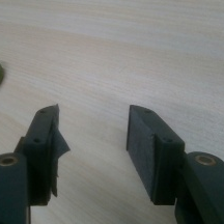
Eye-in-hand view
**Compared to point column 138, row 218, how much farther from the lens is point column 26, row 44? [centimeters] No need to be exact. Write numbers in words.**
Seven centimetres.

**Checking: how far is point column 196, row 67 from my camera right now? [centimeters] No need to be exact. Write numbers in words.**
Thirteen centimetres.

**Depth estimate for point column 115, row 53, please. [centimeters] No need to be exact. Write numbers in words.**
Fifteen centimetres.

**Depth of point column 162, row 174 from the viewer? [centimeters] No need to be exact. Write numbers in words.**
Eight centimetres.

